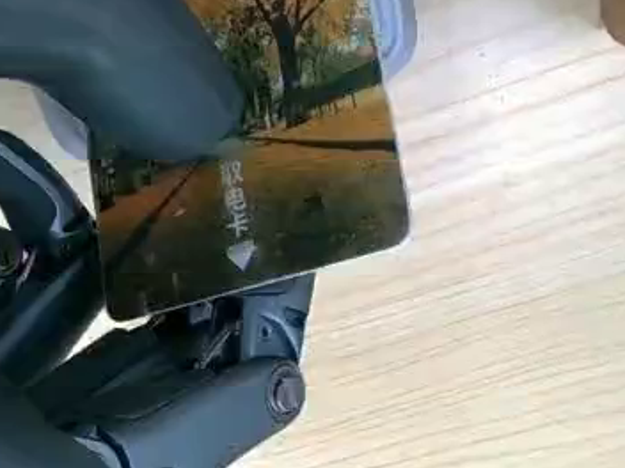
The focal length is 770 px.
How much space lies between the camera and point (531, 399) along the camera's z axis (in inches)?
11.59

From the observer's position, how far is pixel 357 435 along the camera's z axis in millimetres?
290

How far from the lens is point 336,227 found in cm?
12.1

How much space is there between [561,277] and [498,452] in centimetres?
8.1

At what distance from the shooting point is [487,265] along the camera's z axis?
260mm

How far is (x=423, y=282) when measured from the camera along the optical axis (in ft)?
0.849

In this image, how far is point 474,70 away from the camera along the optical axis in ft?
0.747

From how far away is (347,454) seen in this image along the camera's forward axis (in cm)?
29.4

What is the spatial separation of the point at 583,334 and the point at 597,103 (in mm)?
86

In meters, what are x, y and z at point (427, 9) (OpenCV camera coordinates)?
(0.031, -0.063, 0.218)

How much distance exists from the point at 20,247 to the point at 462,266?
0.512 ft

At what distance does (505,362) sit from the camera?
28.3 centimetres

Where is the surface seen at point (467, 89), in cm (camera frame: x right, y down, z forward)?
(4.5, -4.2, 23.0)

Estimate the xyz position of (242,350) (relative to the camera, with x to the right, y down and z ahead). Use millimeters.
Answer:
(-12, 20, 132)

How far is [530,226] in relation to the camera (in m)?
0.255
